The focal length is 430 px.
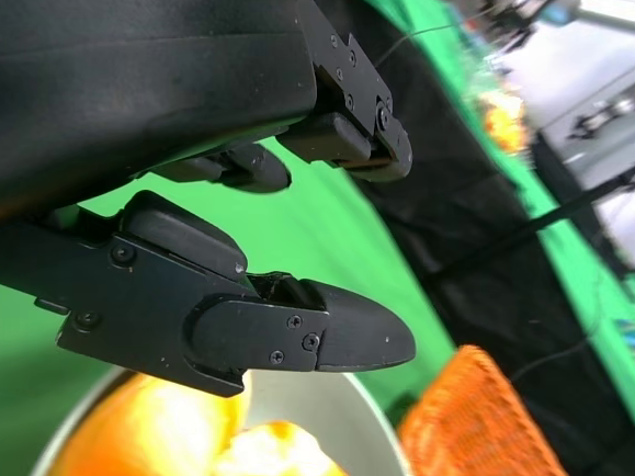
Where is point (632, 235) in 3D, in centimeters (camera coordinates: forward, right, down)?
(156.1, 117.1, -1.0)

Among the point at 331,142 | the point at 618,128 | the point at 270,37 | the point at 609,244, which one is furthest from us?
the point at 618,128

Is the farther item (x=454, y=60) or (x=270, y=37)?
(x=454, y=60)

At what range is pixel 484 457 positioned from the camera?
411 mm

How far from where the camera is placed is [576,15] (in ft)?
3.852

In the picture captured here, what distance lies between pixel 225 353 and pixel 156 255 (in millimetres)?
22

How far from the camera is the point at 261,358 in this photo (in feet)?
0.270

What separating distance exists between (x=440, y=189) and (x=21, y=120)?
88.3cm

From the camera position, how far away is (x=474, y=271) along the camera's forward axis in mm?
871

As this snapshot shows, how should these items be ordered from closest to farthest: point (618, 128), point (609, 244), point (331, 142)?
point (331, 142), point (609, 244), point (618, 128)

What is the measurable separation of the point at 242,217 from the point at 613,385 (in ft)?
2.543

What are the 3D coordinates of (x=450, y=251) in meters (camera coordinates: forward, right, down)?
(0.892, 0.276, 0.028)

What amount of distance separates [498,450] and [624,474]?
60.7 centimetres

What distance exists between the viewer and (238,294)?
0.276ft

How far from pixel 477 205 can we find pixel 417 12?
1.440 ft

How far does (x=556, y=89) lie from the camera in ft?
4.840

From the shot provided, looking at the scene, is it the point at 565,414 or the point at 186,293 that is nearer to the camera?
the point at 186,293

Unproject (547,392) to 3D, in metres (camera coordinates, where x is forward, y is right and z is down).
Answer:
(0.837, 0.455, 0.304)

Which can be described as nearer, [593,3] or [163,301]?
[163,301]

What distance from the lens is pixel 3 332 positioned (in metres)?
0.231

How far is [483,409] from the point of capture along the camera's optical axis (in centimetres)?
41.4

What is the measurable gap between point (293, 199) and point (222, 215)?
0.102 metres

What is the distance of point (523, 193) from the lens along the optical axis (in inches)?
32.50
